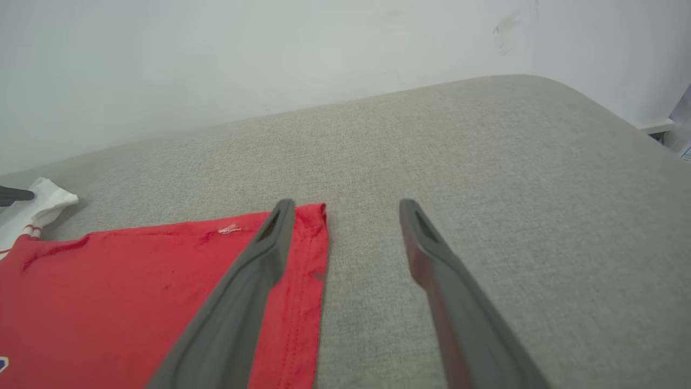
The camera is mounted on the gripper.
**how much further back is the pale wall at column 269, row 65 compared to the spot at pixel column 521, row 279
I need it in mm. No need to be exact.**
337 millimeters

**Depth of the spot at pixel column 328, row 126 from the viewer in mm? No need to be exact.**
320 millimeters

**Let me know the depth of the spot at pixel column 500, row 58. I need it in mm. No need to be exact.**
511 millimeters

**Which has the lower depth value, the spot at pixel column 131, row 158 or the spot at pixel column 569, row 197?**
the spot at pixel column 569, row 197

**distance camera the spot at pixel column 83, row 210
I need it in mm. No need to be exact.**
268 millimeters

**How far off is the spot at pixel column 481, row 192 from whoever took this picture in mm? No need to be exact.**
205 millimeters

